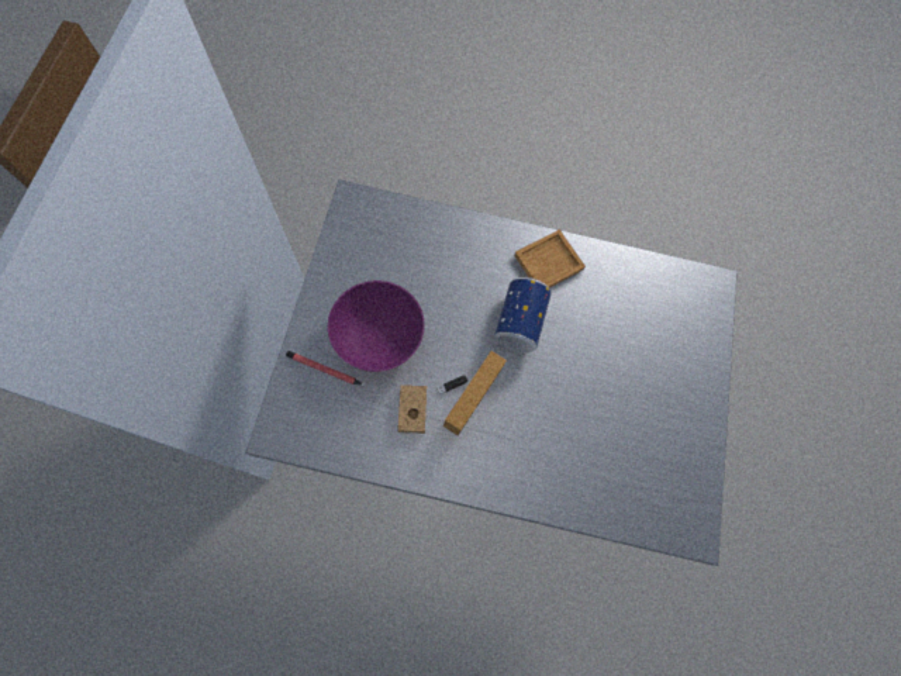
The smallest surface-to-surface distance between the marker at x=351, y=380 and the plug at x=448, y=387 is 0.120 m.
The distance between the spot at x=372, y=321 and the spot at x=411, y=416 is 0.178 m.
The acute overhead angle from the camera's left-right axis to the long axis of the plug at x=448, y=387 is 25 deg.
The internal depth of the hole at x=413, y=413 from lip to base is 0.020 m.
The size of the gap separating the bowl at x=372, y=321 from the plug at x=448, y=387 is 0.070 m.
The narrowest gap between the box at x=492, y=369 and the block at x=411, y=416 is 0.029 m.
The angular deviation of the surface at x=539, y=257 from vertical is 90 deg.
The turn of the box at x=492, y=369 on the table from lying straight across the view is 57 deg.
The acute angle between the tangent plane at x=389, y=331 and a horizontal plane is 1 deg.
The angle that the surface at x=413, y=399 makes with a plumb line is 90 deg.
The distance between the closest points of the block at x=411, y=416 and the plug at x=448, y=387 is 0.017 m.
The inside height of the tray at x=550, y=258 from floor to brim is 0.008 m.
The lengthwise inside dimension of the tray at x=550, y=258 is 0.082 m.
